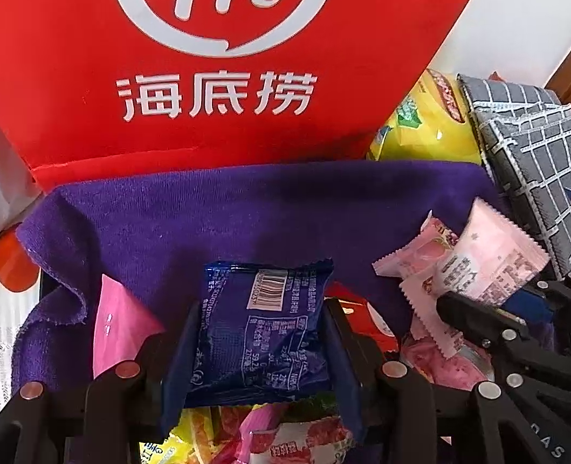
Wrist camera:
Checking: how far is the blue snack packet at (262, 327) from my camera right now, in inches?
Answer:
4.2 in
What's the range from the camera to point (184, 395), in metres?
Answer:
0.083 m
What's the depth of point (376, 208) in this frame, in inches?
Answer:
9.2 in
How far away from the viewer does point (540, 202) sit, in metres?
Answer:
0.218 m
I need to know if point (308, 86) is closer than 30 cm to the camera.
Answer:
Yes
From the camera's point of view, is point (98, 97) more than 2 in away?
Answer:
Yes
